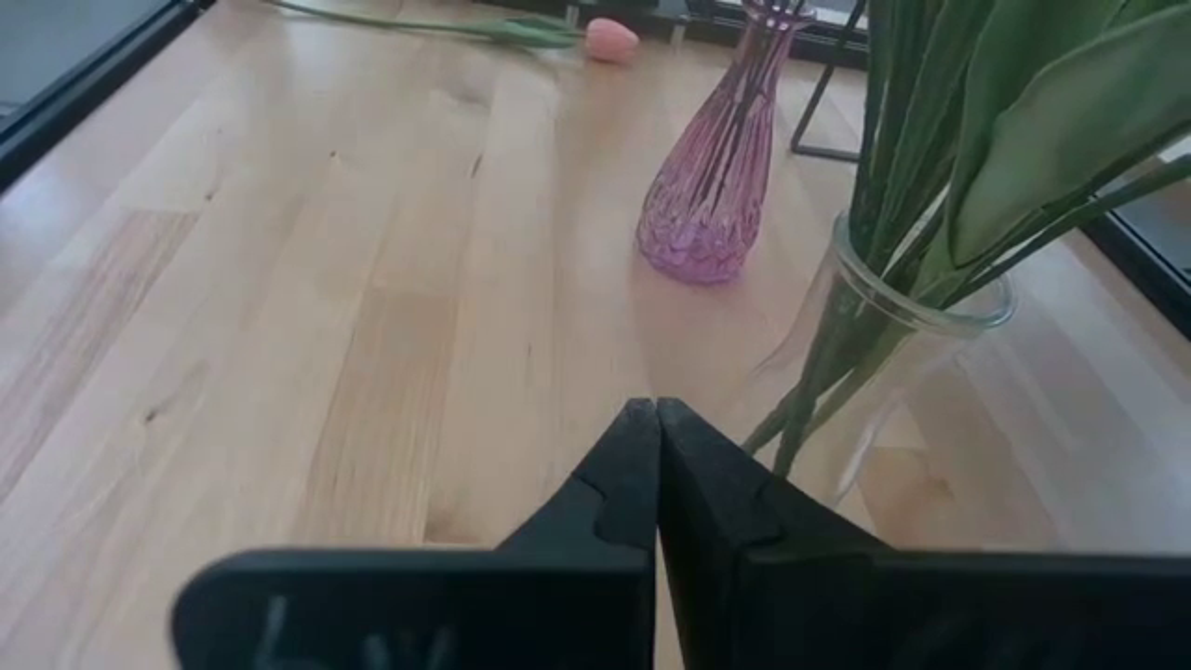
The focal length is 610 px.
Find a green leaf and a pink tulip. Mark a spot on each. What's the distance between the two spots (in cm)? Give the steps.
Green leaf: at (1106, 99), depth ≈ 7.2 cm
Pink tulip: at (609, 45), depth ≈ 51.8 cm
Gap across the image ≈ 22.5 cm
Depth gap = 51.8 - 7.2 = 44.6 cm
Straight-line distance = √(gap across the image² + depth gap²) = √(22.5² + 44.6²) = 50.0 cm
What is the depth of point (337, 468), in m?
0.234
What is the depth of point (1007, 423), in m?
0.318
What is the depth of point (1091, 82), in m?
0.073
